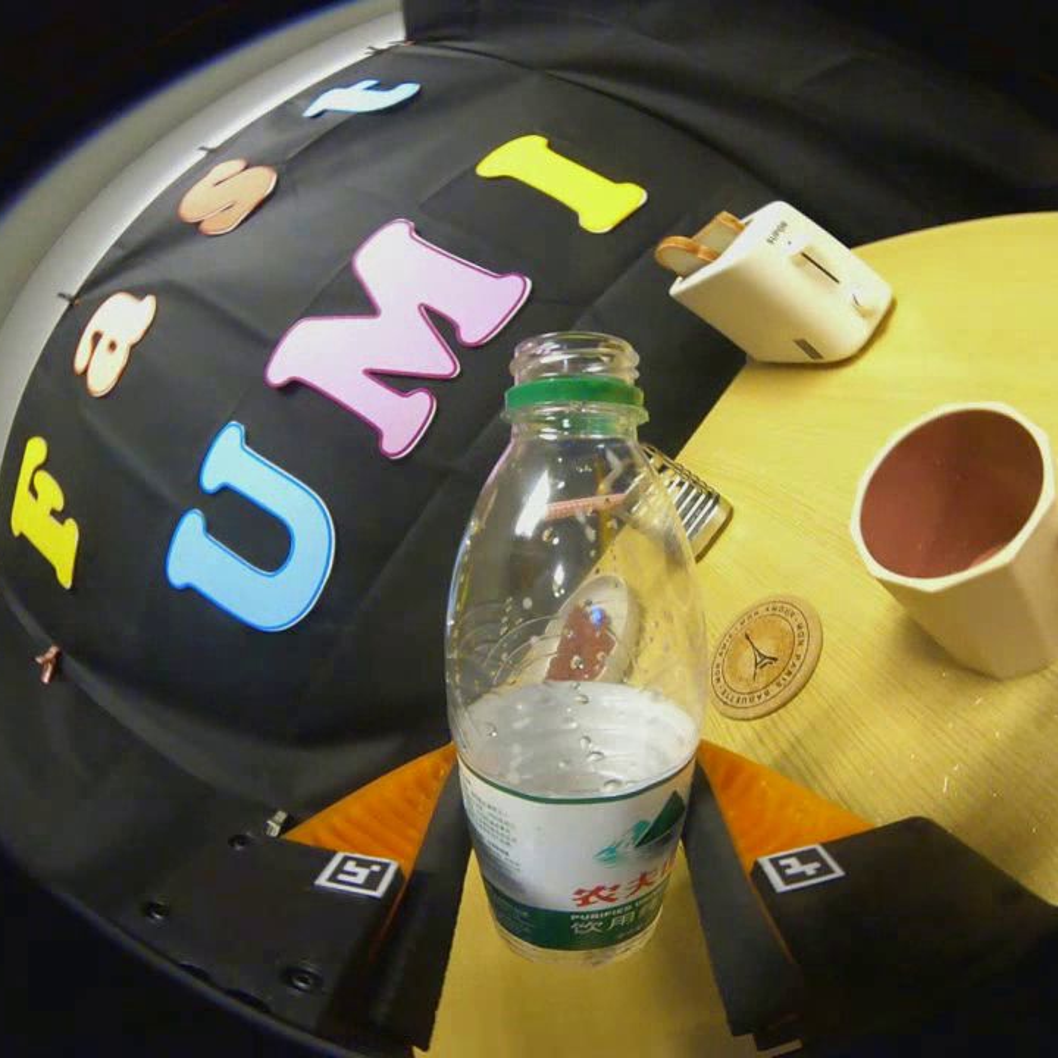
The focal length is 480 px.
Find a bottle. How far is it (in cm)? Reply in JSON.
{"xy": [572, 619], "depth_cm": 9.3}
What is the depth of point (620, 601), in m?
0.094
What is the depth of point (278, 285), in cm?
51.2
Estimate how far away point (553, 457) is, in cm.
10.0
